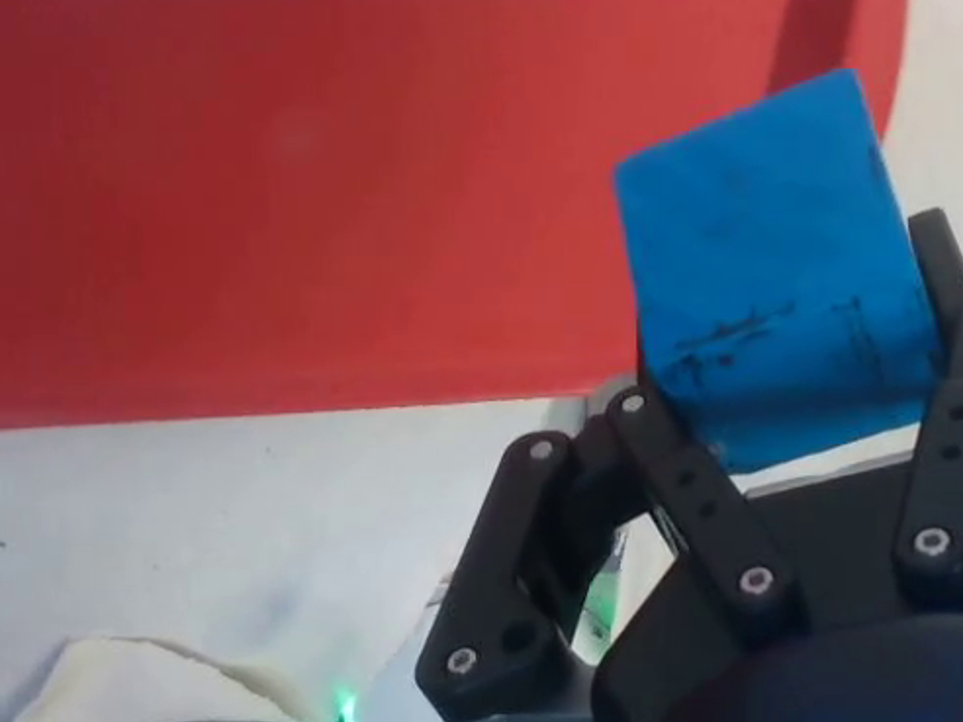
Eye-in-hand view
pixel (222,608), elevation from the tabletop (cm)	0.0
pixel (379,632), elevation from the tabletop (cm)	2.5
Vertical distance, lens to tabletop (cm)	35.7
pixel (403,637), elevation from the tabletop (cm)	2.9
